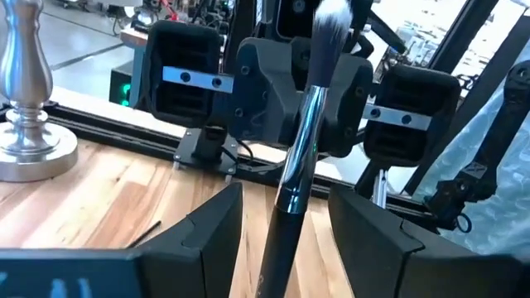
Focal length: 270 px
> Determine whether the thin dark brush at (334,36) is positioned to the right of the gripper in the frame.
yes
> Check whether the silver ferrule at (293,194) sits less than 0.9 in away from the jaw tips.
yes
